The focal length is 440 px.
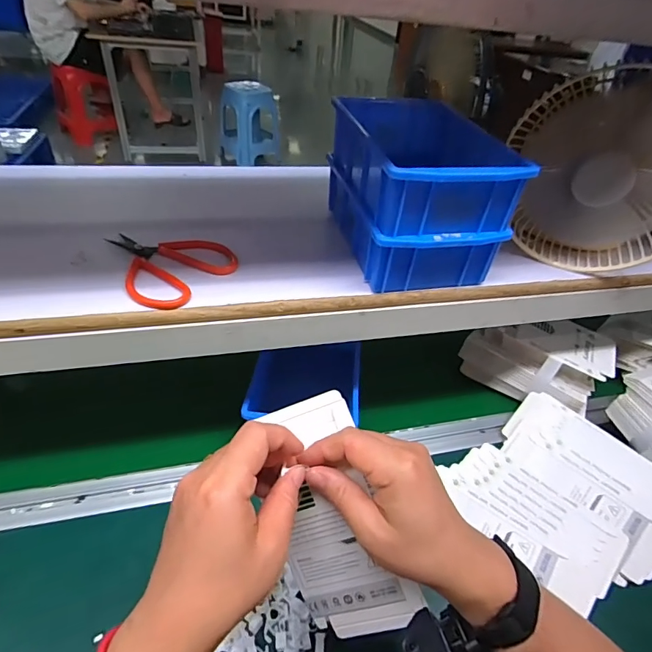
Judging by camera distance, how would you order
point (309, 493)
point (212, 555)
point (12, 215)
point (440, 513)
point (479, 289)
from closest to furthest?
point (212, 555) < point (440, 513) < point (309, 493) < point (479, 289) < point (12, 215)

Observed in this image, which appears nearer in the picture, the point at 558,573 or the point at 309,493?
the point at 309,493

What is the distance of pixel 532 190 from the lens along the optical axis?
470 millimetres

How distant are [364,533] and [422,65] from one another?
1106 mm

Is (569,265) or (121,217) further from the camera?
(121,217)

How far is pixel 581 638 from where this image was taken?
0.304 meters

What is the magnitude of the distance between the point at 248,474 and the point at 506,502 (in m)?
0.363

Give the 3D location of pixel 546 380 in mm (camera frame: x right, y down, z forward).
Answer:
(296, 72, 575)

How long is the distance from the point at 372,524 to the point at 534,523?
0.962 ft

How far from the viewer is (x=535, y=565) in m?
0.439

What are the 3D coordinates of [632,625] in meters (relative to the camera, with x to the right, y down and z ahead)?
(0.801, 0.778, 1.118)

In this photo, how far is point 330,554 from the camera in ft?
1.046

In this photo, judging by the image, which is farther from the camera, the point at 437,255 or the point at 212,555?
the point at 437,255

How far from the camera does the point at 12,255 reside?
0.616 meters

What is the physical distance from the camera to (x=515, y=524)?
0.467 m

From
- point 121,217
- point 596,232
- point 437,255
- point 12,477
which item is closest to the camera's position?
point 437,255

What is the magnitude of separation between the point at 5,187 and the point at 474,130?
0.588 metres

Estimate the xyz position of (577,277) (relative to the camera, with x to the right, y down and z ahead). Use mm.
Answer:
(271, -52, 457)

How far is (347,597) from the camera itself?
0.319 m

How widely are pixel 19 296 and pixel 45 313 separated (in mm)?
39

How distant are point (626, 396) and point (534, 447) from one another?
151mm

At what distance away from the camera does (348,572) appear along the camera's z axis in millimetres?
316

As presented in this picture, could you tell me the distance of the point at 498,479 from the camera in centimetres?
50.7
